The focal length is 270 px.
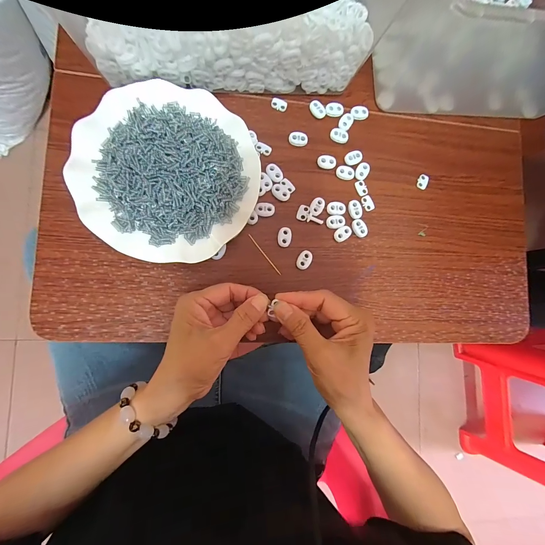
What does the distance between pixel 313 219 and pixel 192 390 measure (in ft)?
0.719

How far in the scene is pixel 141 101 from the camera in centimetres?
28.6

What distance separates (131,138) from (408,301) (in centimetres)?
35.9

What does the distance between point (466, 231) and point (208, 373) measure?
0.360 meters

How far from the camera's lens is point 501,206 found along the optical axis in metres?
0.355

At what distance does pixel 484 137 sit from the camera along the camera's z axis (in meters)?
0.363

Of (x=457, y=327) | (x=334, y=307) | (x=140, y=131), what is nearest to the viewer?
(x=334, y=307)

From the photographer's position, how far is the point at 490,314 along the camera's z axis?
344 mm

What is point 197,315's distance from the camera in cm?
23.1

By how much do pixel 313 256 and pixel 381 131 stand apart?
0.186 m

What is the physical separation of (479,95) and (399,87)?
118mm

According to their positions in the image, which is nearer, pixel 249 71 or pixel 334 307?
pixel 334 307

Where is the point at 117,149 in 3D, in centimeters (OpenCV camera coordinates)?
(-15.7, -12.4, 27.3)

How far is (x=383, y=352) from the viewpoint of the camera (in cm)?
79.6

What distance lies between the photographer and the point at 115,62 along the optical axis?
27.0 cm

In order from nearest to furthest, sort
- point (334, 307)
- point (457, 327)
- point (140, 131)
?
point (334, 307), point (140, 131), point (457, 327)

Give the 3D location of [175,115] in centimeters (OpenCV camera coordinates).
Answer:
(-10.4, -16.9, 29.1)

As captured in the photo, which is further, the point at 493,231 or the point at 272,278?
the point at 493,231

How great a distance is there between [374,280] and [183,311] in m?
0.223

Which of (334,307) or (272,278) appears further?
(272,278)

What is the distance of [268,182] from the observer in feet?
1.022

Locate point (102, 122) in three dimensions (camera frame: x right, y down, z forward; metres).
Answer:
(-0.175, -0.154, 0.279)

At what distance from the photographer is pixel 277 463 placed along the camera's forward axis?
0.363m
